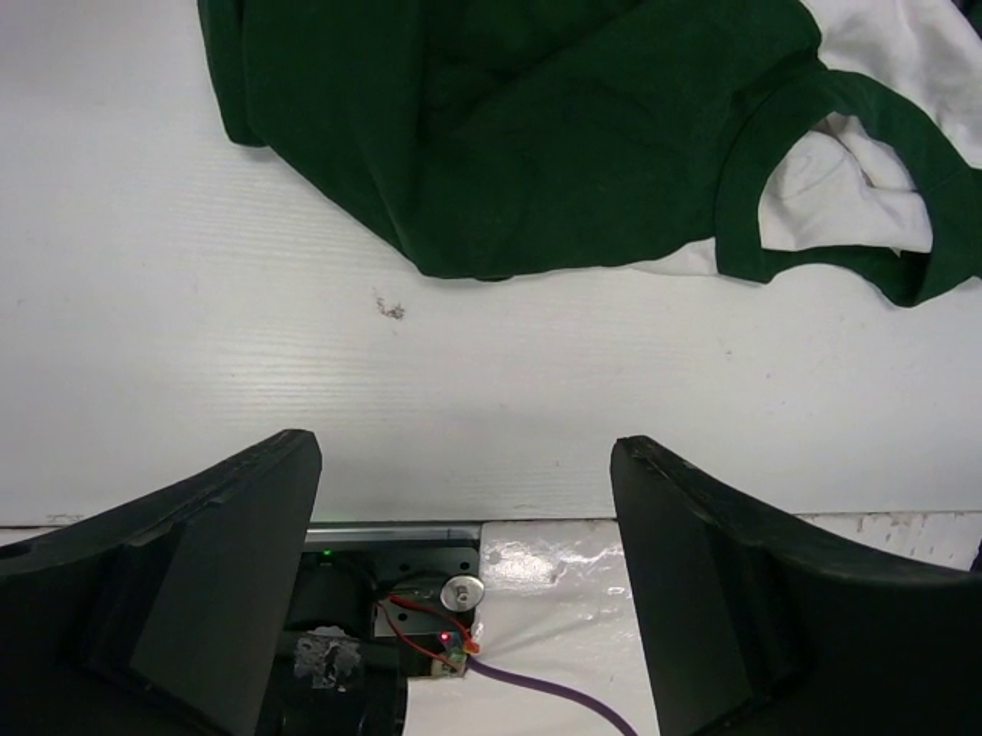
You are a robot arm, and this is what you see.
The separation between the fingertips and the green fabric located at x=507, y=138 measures 18 cm.
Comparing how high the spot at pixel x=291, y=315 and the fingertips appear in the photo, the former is higher.
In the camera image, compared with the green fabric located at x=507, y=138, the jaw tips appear lower.
